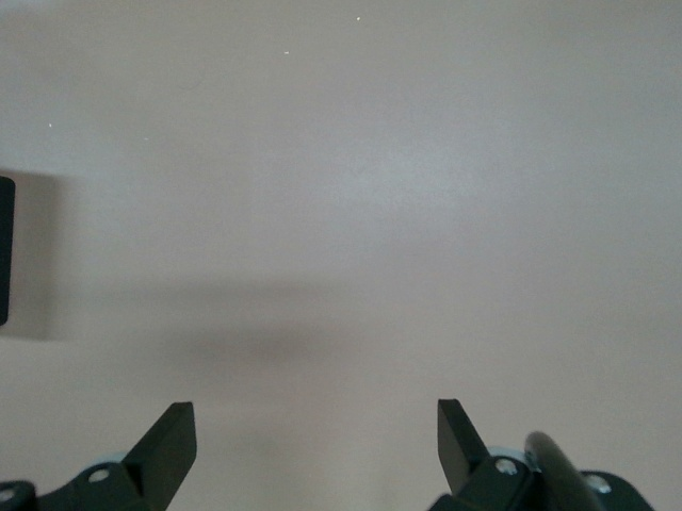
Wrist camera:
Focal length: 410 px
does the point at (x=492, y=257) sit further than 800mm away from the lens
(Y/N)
N.
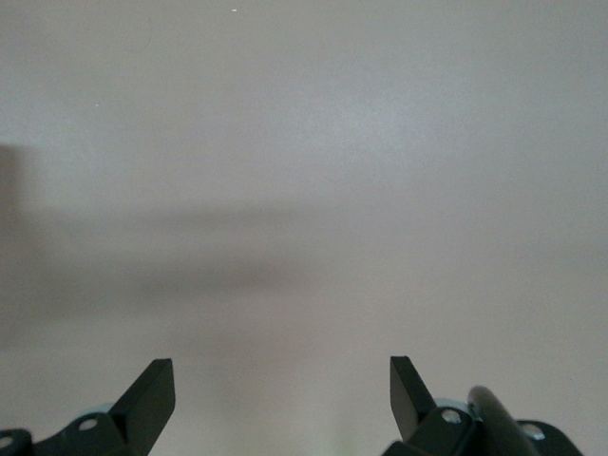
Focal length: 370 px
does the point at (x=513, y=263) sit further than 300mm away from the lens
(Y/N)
Y.
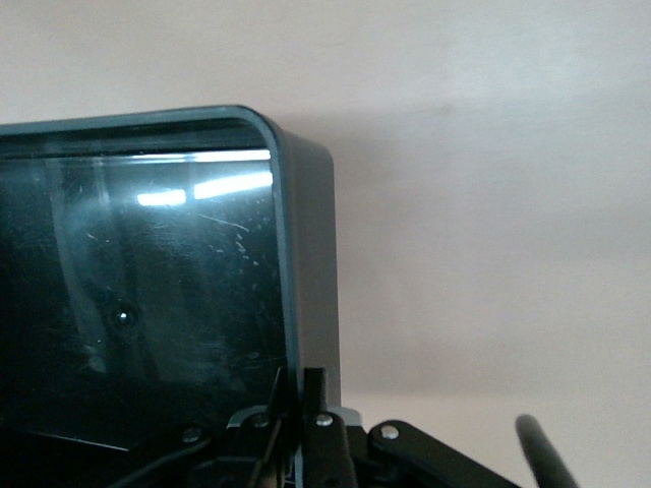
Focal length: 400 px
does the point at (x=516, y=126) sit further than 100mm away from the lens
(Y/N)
Y.
